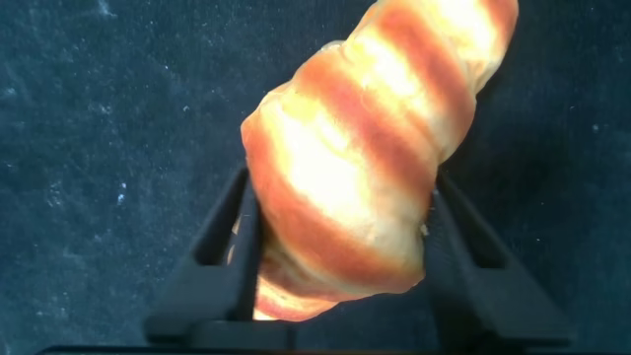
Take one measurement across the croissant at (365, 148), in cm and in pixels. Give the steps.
True size: about 6.4 cm
Edges: (257, 109), (435, 174)
Size in the image = sqrt((435 - 257)^2 + (174 - 109)^2) = 189 px
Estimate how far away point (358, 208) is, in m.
0.098
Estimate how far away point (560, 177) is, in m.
0.126
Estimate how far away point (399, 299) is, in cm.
15.0
